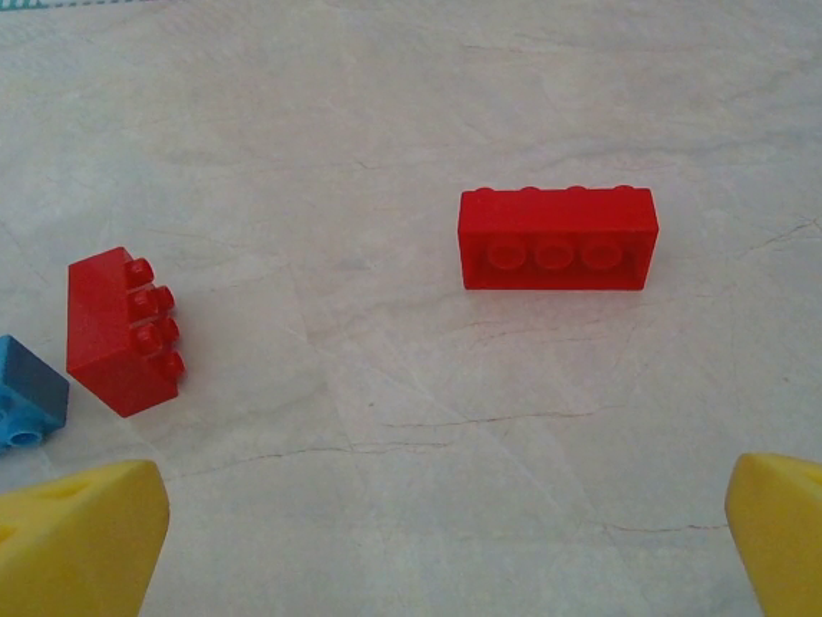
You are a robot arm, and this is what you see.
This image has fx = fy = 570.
**Question:** Which side of the long red brick at x=558, y=237, left or right in the camera view, faces away from the blue brick at x=13, y=402?
**Answer:** right

**Question:** If the blue brick at x=13, y=402 were nudged slightly to the right in the image, would the gap between it and the long red brick at x=558, y=237 in the photo shrink?
**Answer:** yes

**Question:** Suppose a robot must pull the smaller red brick at x=121, y=330, not push it, so it ends up further off-centre in the image. Which side of the smaller red brick at x=121, y=330 should the gripper hold, left or right?
**Answer:** left

